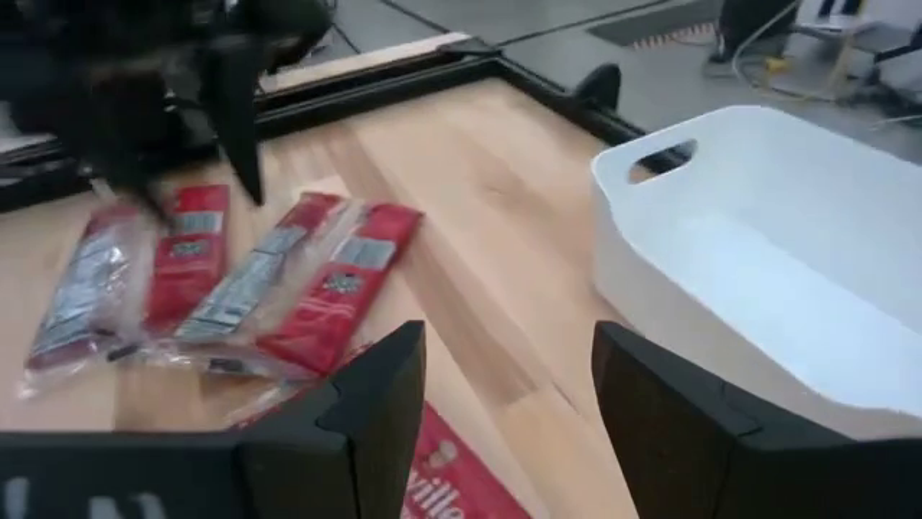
how much left or right till im lined up with the white basket at pixel (780, 247)
Answer:
Right 19 centimeters.
Robot self-check: advance 30 centimeters in gripper direction; still short of the white basket at pixel (780, 247)? (Y/N)
Answer:
N.
